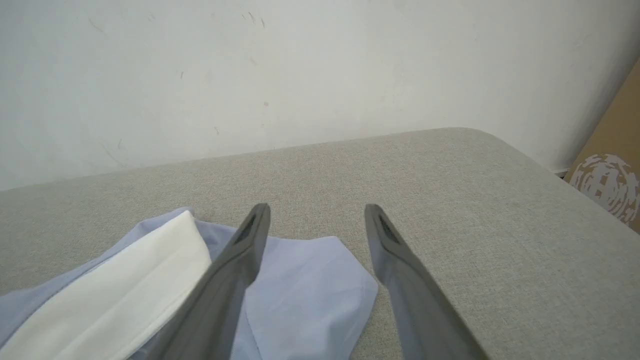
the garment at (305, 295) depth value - 21.1 cm
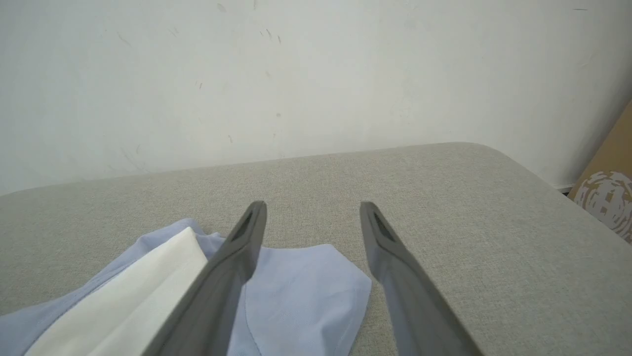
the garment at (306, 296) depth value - 21.9 cm
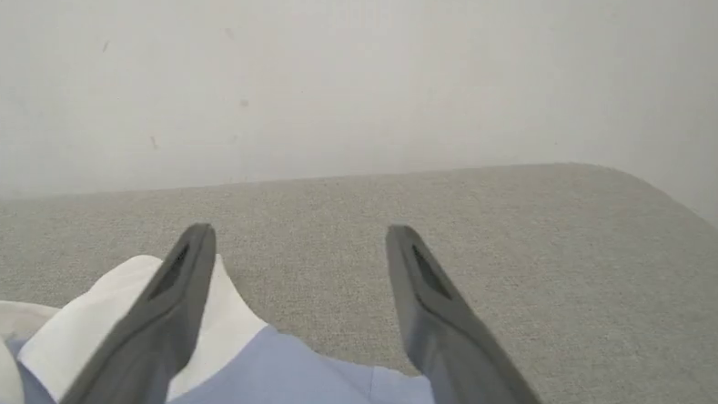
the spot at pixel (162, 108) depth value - 53.5 cm
